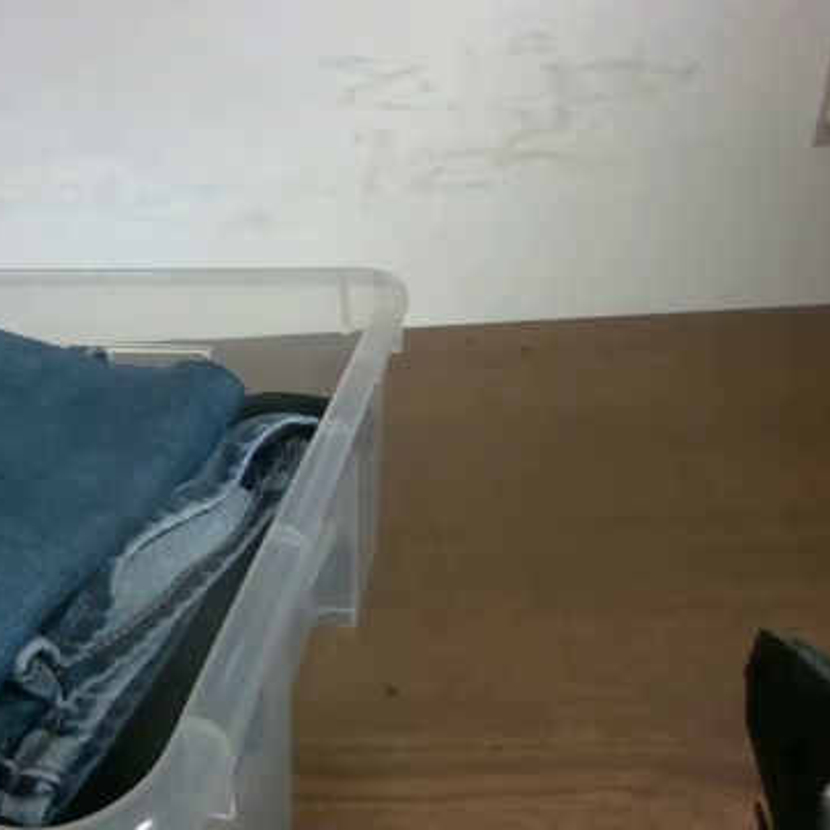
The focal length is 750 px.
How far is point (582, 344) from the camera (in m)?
0.58
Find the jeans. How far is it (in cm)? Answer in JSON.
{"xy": [93, 658], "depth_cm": 20.5}
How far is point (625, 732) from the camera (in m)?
0.28
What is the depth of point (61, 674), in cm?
19.9
